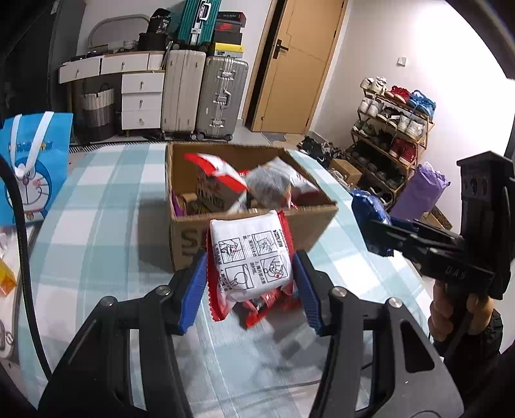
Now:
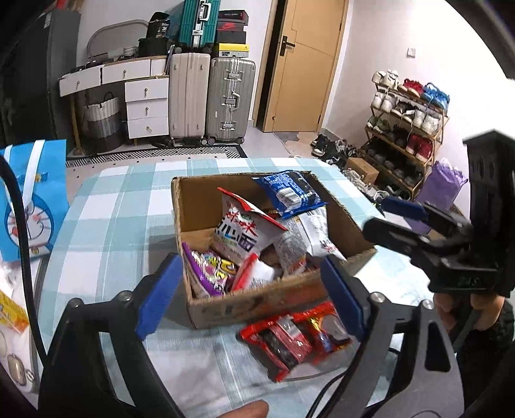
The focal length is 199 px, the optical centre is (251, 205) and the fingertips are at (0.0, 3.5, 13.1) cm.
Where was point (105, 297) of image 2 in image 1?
[96, 245]
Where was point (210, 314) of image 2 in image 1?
[188, 244]
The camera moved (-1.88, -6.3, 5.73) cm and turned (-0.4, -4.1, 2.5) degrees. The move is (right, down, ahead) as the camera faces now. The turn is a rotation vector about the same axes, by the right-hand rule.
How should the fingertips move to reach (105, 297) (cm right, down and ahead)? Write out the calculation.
In image 1: (96, 245)
Lens distortion: too large to triangulate
Estimated depth ≈ 20.8 cm
Right of the camera ≈ -21.5 cm
Down from the camera ≈ 13.4 cm
From the fingertips = (right, down, depth) - fingertips = (-21.5, 13.4, 20.8) - (0.0, 3.5, 13.1) = (-21.5, 9.9, 7.7) cm
Between the fingers? no
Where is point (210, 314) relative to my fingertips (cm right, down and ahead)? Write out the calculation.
In image 1: (188, 244)
Lens distortion: too large to triangulate
Estimated depth ≈ 16.9 cm
Right of the camera ≈ -4.0 cm
Down from the camera ≈ 10.6 cm
From the fingertips = (right, down, depth) - fingertips = (-4.0, 10.6, 16.9) - (0.0, 3.5, 13.1) = (-4.0, 7.1, 3.8) cm
Between the fingers? no
